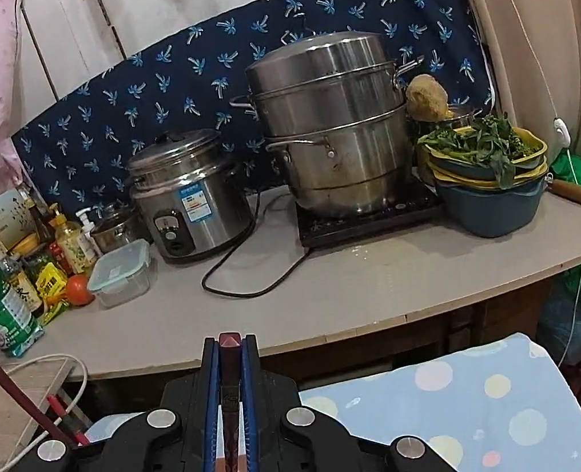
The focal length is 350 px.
Out of the spot at pixel 416,251 and the blue spotted cloth located at 485,415, which is closer in?
Options: the blue spotted cloth located at 485,415 | the spot at pixel 416,251
Answer: the blue spotted cloth located at 485,415
Based on this photo, what's the distance between the spot at pixel 500,431 and the spot at pixel 131,237?
Options: 1858 millimeters | 918 millimeters | 453 millimeters
Answer: 918 millimeters
Less than 400 millimeters from the camera: is that where the spot at pixel 363,295 is?
Options: No | Yes
Answer: No
Tell me how far into the scene the spot at pixel 193,220 sits, measured from the camera.
Options: 714 millimeters | 1106 millimeters
Answer: 714 millimeters
What is the distance between the camera and the spot at pixel 131,237?
Options: 271 millimeters | 491 millimeters | 1616 millimeters | 891 millimeters
Answer: 891 millimeters
Could you check which is nearer to the camera, the spot at pixel 268,430 or the spot at pixel 500,431?
Options: the spot at pixel 500,431 | the spot at pixel 268,430
Answer: the spot at pixel 268,430
please estimate depth for the spot at pixel 360,132
Options: 261 millimeters | 121 millimeters | 56 millimeters | 563 millimeters
Answer: 563 millimeters
